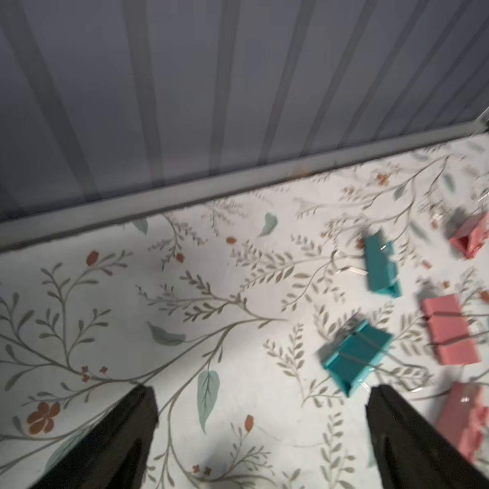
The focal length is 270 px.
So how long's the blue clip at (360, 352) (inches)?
2.0 inches
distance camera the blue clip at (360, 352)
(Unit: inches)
7.6 inches
